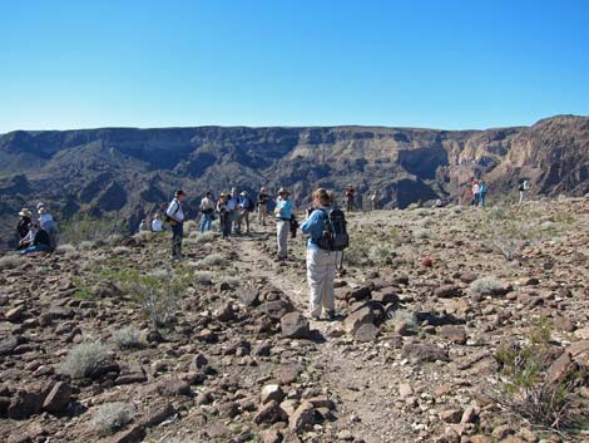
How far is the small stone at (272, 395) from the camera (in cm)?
428.1
